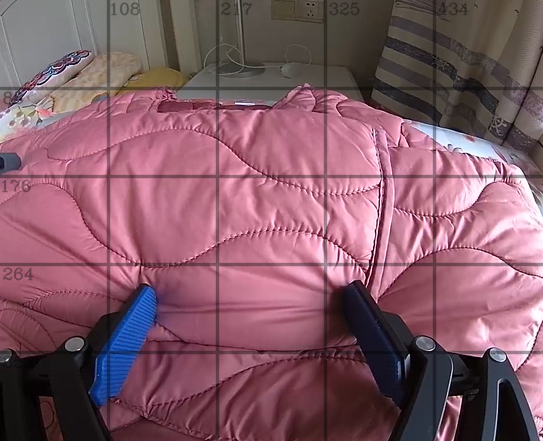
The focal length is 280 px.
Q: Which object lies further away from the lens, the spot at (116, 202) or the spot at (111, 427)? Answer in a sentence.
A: The farther one is the spot at (116, 202).
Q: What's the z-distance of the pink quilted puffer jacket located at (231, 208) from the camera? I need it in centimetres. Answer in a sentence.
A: I'd estimate 11.1cm.
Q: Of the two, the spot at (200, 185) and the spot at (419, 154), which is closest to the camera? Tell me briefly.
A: Should be the spot at (200, 185).
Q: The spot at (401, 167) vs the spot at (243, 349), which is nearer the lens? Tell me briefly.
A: The spot at (243, 349).
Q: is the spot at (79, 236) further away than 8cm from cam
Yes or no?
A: Yes
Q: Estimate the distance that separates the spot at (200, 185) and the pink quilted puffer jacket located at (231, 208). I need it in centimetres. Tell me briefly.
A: About 1.8cm apart.
